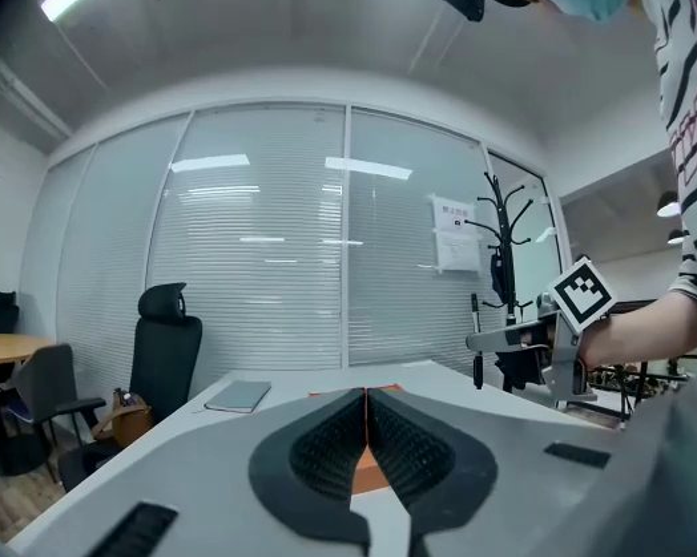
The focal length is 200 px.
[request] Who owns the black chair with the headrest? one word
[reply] Unknown
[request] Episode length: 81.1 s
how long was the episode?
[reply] 81.1 s
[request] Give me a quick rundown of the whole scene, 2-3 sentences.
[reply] It's an office-type room with a white table in front of a wall of glass panels with blinds. A person on the right has a gripper device with a black and white square marker on it, and the camera's own dark gripper fingers are at the bottom. There are dark chairs on the left and a black coat rack on the right.
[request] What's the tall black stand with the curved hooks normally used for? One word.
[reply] Hanging
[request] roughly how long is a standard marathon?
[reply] About 42.2 km
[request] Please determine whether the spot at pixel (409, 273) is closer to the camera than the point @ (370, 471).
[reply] Nope
